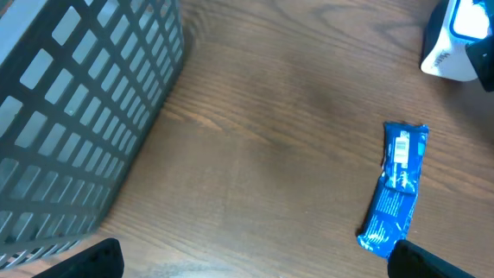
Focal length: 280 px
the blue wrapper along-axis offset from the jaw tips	25 cm
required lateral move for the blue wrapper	right
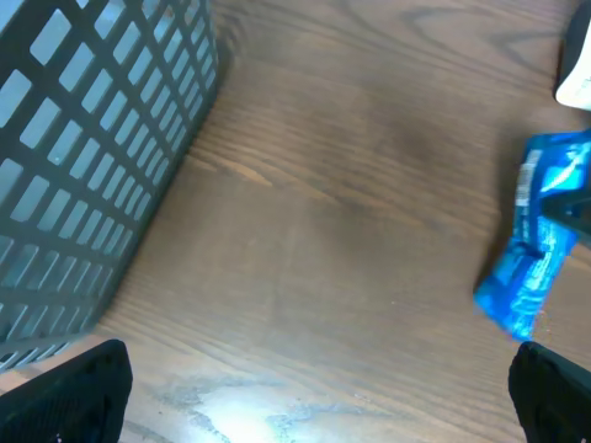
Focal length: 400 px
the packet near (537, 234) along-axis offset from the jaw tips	23 cm
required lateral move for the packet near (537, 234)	right
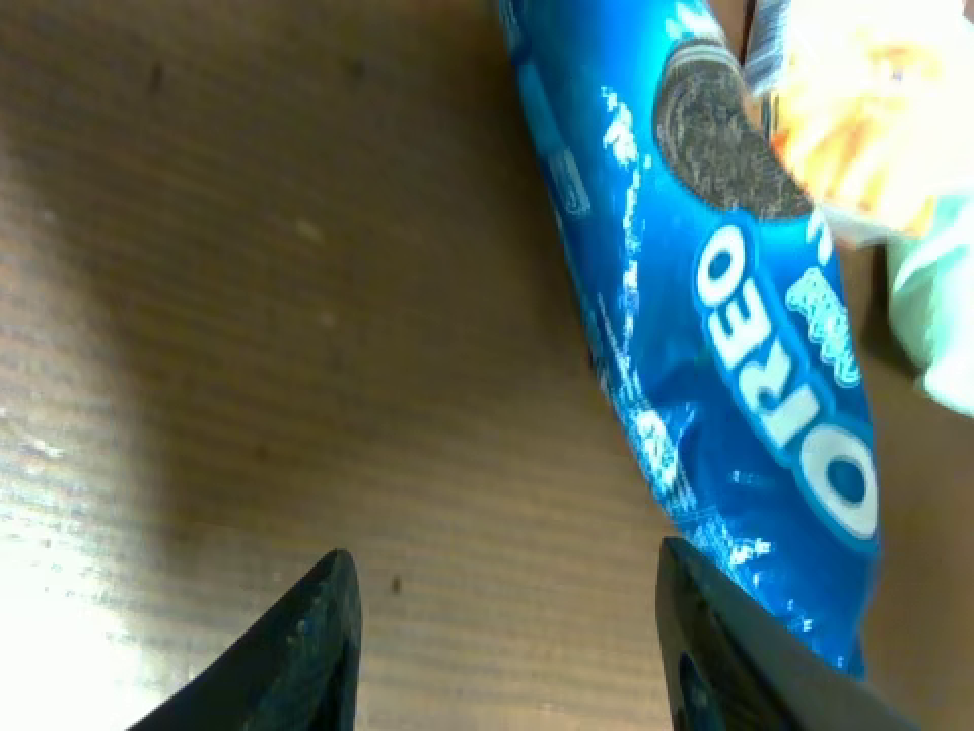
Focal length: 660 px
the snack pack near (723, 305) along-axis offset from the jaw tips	6 cm
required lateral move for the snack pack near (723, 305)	right
